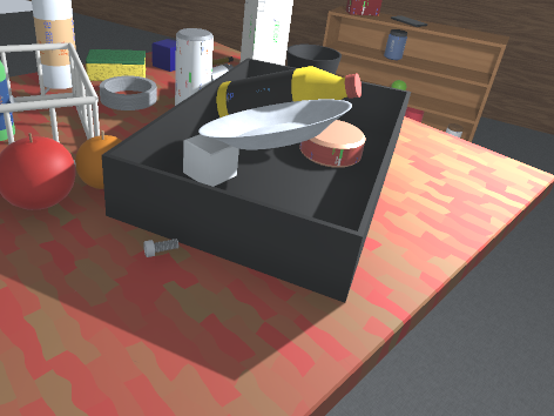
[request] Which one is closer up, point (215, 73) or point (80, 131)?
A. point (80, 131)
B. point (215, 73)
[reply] A.
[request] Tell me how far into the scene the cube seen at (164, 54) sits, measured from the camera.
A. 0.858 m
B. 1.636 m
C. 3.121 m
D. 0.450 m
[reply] A.
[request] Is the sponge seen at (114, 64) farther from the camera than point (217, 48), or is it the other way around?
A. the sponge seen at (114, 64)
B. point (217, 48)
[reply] B.
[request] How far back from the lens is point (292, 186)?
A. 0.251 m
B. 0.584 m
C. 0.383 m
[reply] B.
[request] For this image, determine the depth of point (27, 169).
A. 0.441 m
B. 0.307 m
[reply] A.
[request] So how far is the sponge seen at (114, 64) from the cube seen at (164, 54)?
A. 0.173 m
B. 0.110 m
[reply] B.
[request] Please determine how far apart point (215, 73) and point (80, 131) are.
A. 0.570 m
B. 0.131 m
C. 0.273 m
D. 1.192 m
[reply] C.
